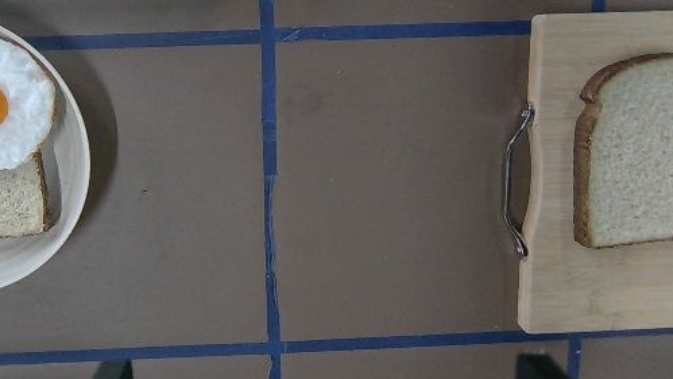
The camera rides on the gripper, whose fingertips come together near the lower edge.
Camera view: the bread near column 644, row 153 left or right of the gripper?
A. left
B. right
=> B
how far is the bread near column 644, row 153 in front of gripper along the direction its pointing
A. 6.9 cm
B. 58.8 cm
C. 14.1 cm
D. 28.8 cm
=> D
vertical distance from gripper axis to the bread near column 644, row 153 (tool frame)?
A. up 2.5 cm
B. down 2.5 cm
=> A
